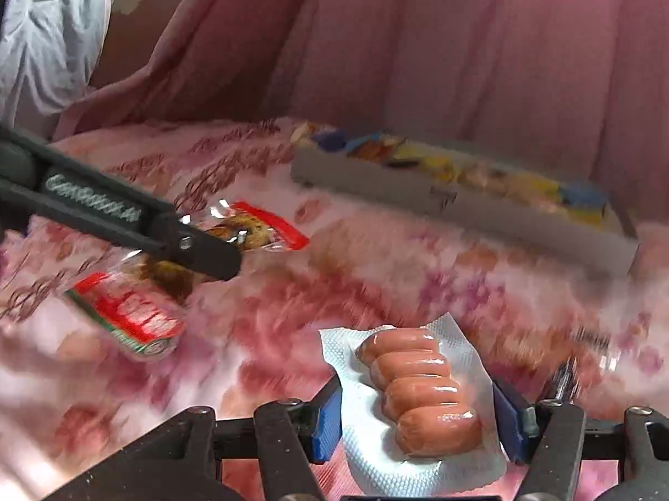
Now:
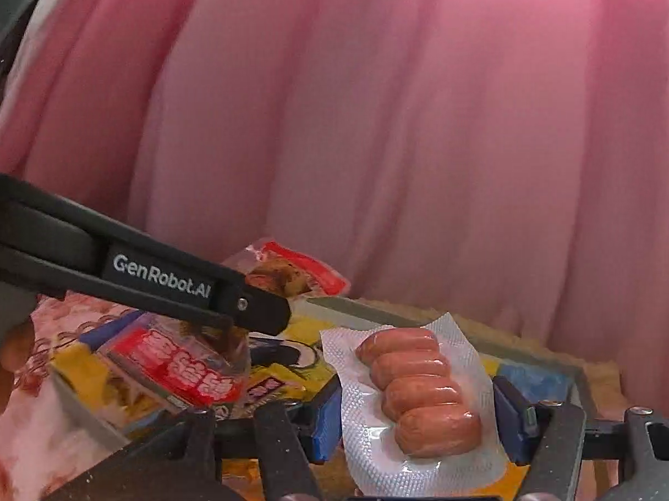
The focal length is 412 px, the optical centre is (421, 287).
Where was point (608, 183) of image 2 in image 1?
[627, 85]
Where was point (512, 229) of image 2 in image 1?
[564, 109]
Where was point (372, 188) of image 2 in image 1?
[468, 79]
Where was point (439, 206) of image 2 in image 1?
[516, 92]
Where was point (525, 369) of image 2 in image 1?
[575, 188]
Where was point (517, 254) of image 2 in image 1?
[567, 125]
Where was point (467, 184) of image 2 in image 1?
[535, 79]
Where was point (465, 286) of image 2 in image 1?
[531, 146]
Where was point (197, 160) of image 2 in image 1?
[339, 54]
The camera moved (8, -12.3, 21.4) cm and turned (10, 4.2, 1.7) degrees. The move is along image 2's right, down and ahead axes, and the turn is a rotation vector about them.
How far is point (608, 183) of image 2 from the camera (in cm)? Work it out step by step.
Same point in image 1: (627, 85)
Lens distortion: too large to triangulate
Depth ~ 40.2 cm
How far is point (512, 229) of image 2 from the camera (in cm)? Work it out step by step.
Same point in image 1: (564, 109)
Lens distortion: too large to triangulate
Depth ~ 42.8 cm
